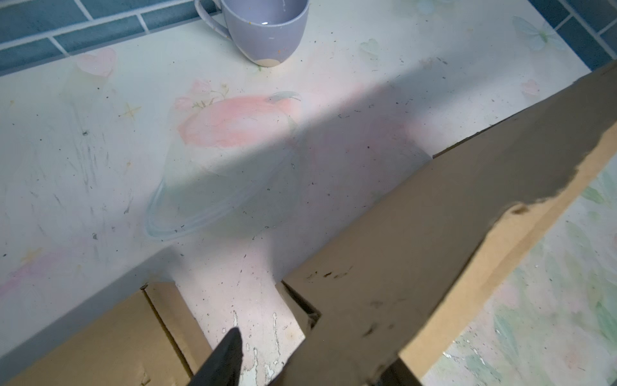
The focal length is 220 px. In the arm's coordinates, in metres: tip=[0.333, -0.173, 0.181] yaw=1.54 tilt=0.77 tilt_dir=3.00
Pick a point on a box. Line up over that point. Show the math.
Box: pixel (144, 344)
Going straight down, the gripper lands at: (282, 301)
Gap right in the picture ≈ -0.125 m
Gap up in the picture ≈ -0.029 m
Picture right, in the arm's axes = (cos(yaw), sin(yaw)) = (cos(1.54), sin(1.54)) = (0.031, 1.000)
Picture up, in the arm's axes = (-sin(yaw), cos(yaw)) = (-1.000, 0.031)
Move = gap right · picture right + gap up · picture up = -0.125 · (0.031, 1.000) + (-0.029) · (-1.000, 0.031) = (0.025, -0.126) m
Goal = tip + move = (0.333, -0.173) + (0.025, -0.126) = (0.358, -0.299) m
Distance to move = √(0.025² + (-0.126)²) = 0.128 m
Lined up before moving (within 0.02 m)? 0.128 ≥ 0.02, so no
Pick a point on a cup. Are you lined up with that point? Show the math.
Cup: pixel (275, 31)
Going straight down, the gripper lands at: (282, 301)
Gap right in the picture ≈ -0.018 m
Gap up in the picture ≈ 0.301 m
Picture right, in the arm's axes = (cos(yaw), sin(yaw)) = (cos(1.54), sin(1.54)) = (0.031, 1.000)
Picture up, in the arm's axes = (-sin(yaw), cos(yaw)) = (-1.000, 0.031)
Move = gap right · picture right + gap up · picture up = -0.018 · (0.031, 1.000) + 0.301 · (-1.000, 0.031) = (-0.302, -0.009) m
Goal = tip + move = (0.333, -0.173) + (-0.302, -0.009) = (0.031, -0.182) m
Distance to move = √((-0.302)² + (-0.009)²) = 0.302 m
Lined up (within 0.02 m)? 0.302 ≥ 0.02, so no
